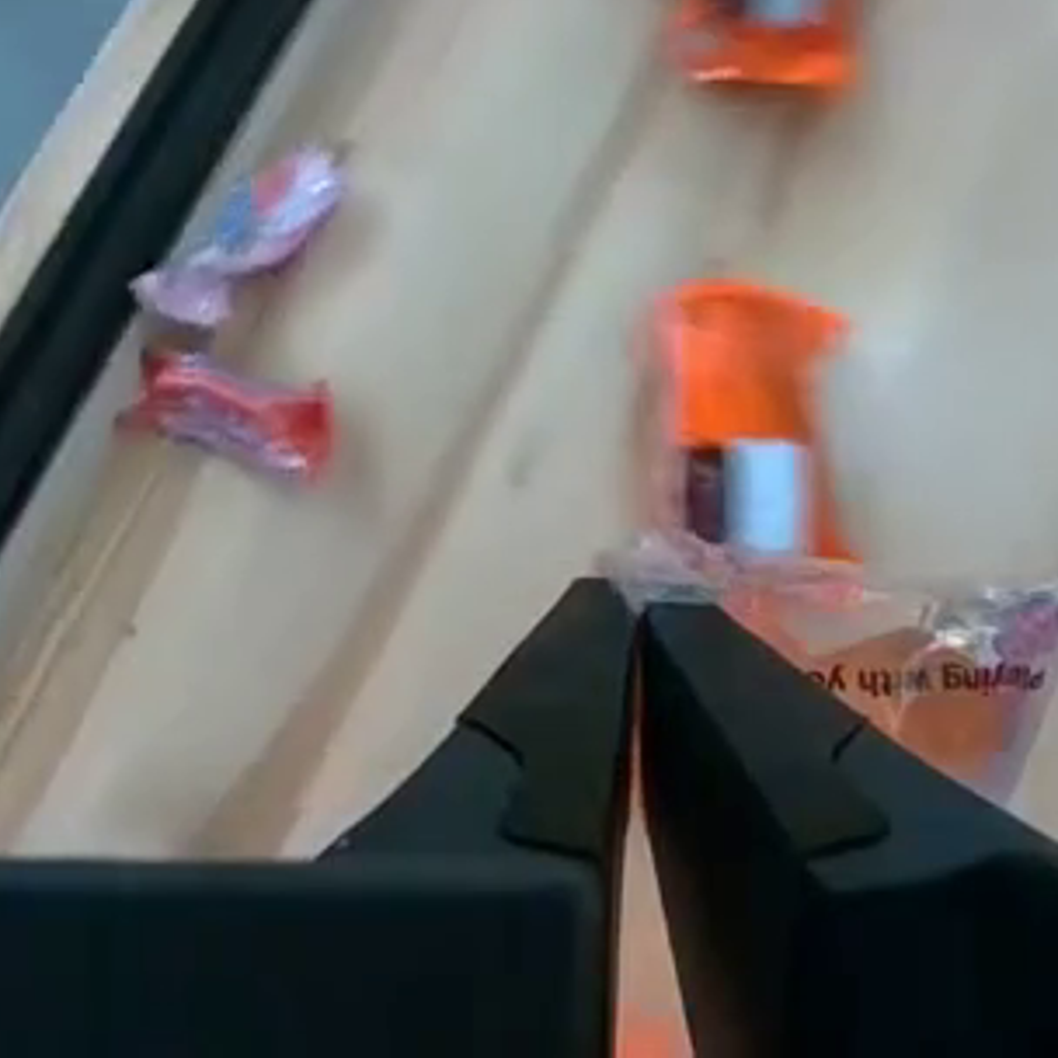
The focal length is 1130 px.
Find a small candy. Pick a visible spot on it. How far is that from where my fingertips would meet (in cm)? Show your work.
Where the fingertips would meet: at (640, 638), depth ~ 11.0 cm
Small candy: at (262, 426), depth ~ 27.4 cm
Forward = object depth - fingertip depth = 27.4 - 11.0 = 16.4 cm
Right of the fingertips ~ -7.6 cm
Down from the fingertips ~ -2.3 cm
Straight-line distance = sqrt(forward**2 + right**2 + down**2) = sqrt(16.4**2 + (-7.6)**2 + (-2.3)**2) = 18.2 cm
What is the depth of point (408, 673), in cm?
27.7
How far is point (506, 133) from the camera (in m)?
0.302
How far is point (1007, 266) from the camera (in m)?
0.302
